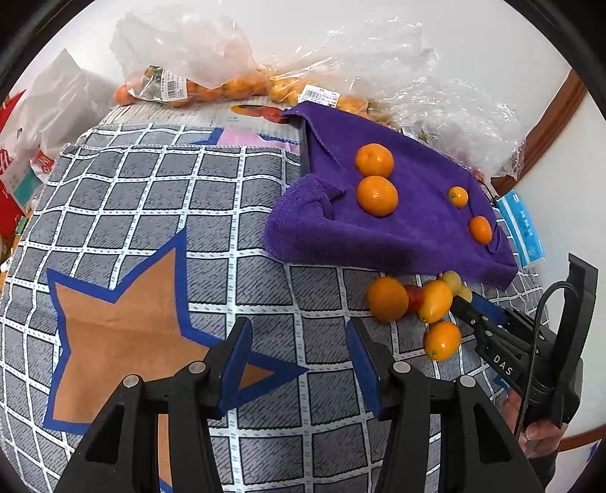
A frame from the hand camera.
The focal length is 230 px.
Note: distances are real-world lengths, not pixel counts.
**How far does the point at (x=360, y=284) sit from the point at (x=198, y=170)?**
0.172 meters

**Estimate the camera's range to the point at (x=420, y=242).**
0.172 meters

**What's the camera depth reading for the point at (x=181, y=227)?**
0.158 meters

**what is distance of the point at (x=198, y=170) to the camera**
0.186 meters

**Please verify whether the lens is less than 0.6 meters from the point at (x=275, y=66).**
yes

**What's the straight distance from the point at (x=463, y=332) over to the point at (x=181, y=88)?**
0.418 meters

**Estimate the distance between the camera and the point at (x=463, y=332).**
0.190 meters

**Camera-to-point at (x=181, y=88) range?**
0.194 meters

